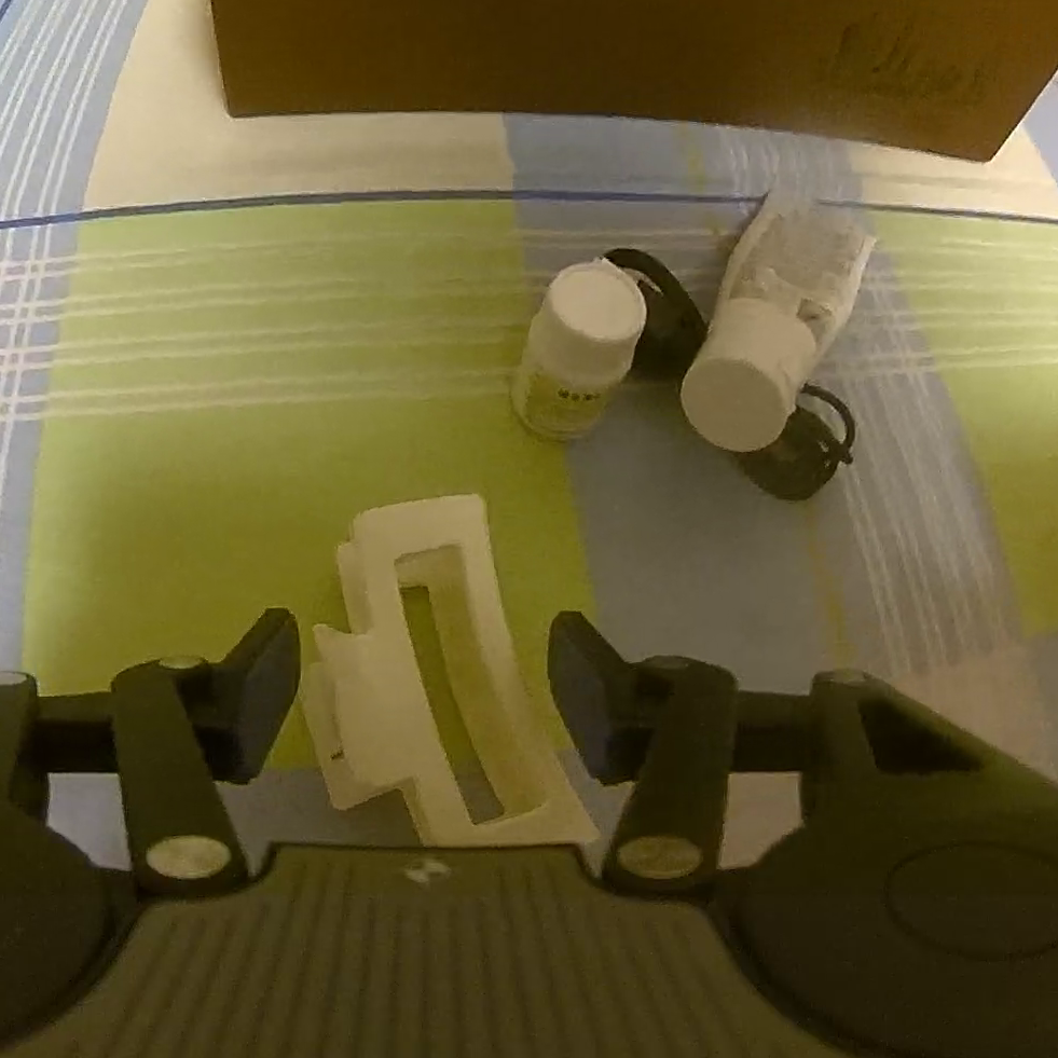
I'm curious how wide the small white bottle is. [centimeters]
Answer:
Maybe 2.7 centimetres.
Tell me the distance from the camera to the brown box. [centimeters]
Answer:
Looks like 23.5 centimetres.
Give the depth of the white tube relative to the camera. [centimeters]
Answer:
The camera is 18.5 centimetres from the white tube.
